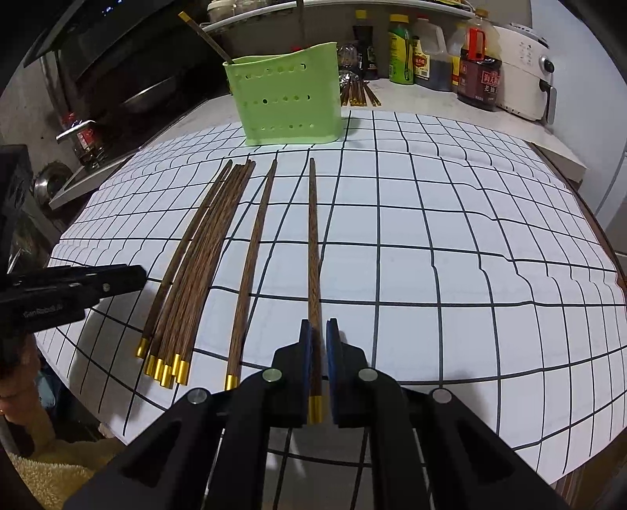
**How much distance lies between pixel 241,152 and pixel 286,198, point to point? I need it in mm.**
144 millimetres

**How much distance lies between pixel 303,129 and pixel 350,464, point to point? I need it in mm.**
337 millimetres

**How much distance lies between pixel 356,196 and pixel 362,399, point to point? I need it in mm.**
178 millimetres

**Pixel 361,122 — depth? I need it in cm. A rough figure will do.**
32 centimetres

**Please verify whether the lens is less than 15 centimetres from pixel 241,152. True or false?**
false

